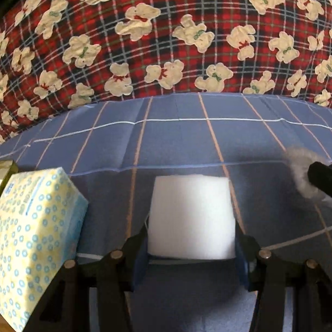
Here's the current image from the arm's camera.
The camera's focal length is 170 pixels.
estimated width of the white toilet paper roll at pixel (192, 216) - 5.4 cm
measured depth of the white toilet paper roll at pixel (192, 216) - 10.1 cm
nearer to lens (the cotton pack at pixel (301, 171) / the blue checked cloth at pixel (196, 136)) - The cotton pack
